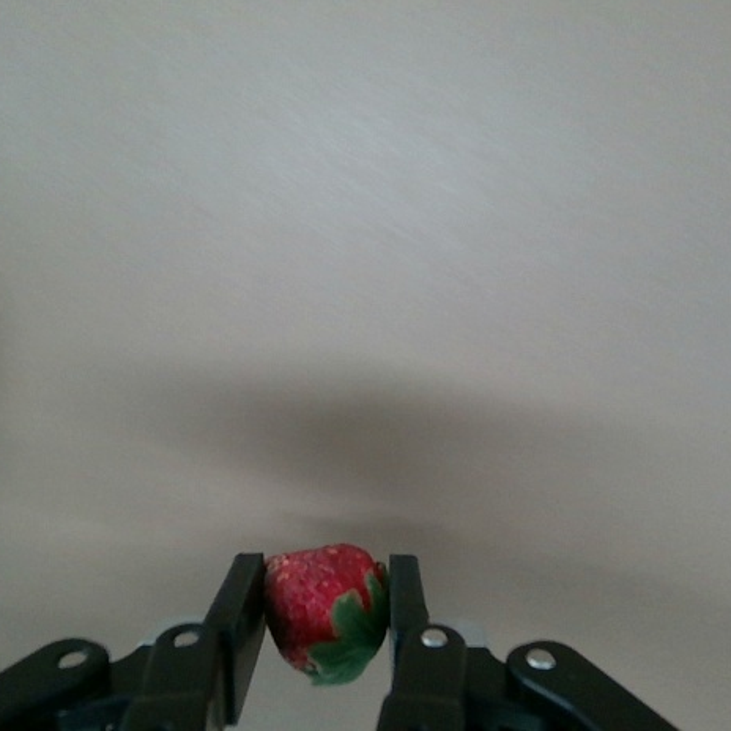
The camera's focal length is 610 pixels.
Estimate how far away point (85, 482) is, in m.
0.236
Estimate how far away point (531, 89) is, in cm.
21.4
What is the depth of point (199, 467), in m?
0.234
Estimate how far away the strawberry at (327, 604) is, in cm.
14.0
